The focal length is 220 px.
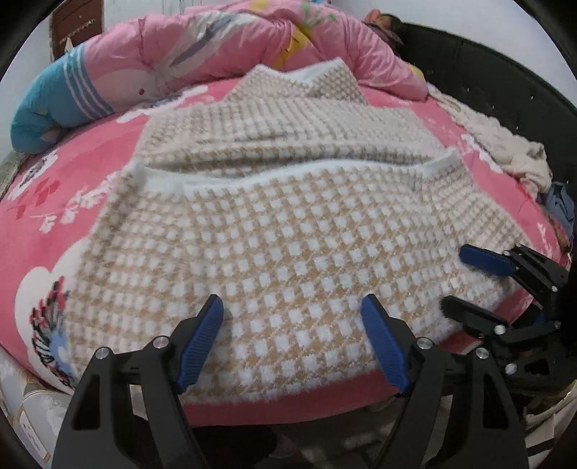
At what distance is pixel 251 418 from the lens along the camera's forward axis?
4.58 inches

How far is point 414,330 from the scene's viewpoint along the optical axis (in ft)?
0.341

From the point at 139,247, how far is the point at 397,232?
0.603 ft

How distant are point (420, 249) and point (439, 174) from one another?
0.137 metres

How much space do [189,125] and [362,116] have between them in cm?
22.7

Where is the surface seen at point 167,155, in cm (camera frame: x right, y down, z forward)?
(-11.5, -8.3, 17.7)

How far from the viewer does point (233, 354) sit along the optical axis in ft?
0.338

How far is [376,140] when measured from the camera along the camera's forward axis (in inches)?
8.17

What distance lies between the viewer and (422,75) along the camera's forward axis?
56.0cm

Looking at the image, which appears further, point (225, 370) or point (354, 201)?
point (354, 201)

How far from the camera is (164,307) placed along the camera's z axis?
117 mm

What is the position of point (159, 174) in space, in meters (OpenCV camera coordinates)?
(-0.120, -0.063, 0.174)

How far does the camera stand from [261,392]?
9.3 cm

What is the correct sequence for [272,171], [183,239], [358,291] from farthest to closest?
1. [272,171]
2. [183,239]
3. [358,291]

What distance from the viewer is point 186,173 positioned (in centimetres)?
18.0

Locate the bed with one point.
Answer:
[43, 202]

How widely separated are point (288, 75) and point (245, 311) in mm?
430

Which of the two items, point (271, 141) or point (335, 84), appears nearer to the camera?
point (271, 141)
